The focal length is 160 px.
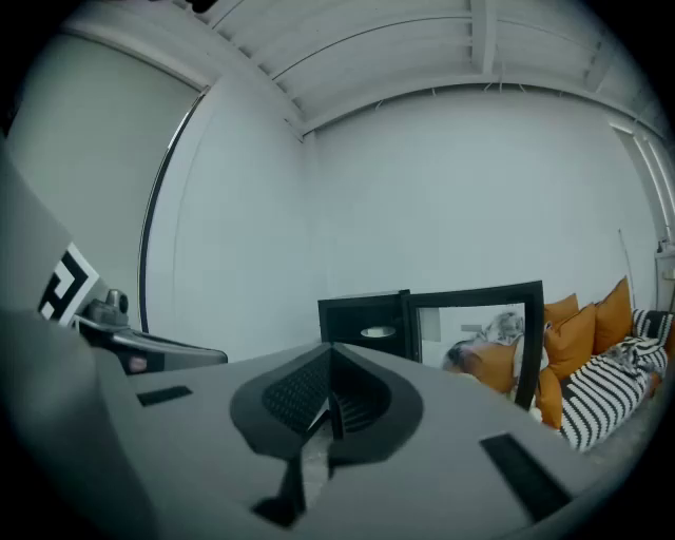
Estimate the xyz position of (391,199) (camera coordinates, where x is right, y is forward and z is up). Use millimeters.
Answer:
(383, 1048, 486)

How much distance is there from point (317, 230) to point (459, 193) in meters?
1.06

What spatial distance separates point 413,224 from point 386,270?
1.178 ft

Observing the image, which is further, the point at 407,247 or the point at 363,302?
the point at 407,247

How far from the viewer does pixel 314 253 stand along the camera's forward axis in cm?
124.6

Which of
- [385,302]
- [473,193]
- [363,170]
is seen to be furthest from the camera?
[363,170]

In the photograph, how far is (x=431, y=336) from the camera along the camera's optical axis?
43.2 cm

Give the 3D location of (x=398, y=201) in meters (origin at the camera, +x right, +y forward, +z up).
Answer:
(0.421, 1.027, 0.464)

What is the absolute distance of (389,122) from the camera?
1.08 metres

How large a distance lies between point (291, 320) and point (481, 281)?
121.5 centimetres

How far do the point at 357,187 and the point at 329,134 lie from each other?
0.79 meters

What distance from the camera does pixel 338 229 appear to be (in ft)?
3.96

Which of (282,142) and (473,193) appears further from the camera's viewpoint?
(282,142)

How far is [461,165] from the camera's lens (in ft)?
2.74

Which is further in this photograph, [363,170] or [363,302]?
[363,170]

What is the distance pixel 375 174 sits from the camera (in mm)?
1112

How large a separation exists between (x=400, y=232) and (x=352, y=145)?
0.94m

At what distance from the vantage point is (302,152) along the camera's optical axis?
141.4 centimetres

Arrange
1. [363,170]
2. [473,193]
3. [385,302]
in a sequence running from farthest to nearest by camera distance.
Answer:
[363,170] > [473,193] > [385,302]

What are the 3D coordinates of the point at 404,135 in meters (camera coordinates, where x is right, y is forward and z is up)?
(0.545, 1.023, 1.086)

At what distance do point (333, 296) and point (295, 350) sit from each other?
107.3cm

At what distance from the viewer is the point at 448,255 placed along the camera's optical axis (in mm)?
867

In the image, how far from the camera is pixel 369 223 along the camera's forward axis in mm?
1105
